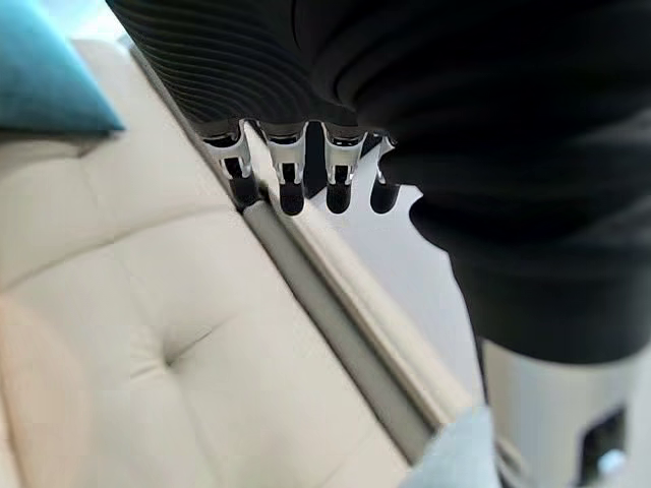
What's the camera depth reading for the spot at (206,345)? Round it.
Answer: ~45 centimetres.
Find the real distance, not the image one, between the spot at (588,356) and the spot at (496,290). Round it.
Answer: ~2 centimetres.
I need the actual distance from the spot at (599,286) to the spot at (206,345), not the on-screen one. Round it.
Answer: ~47 centimetres.
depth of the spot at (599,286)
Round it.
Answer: ~5 centimetres.
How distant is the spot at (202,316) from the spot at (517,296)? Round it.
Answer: ~48 centimetres.
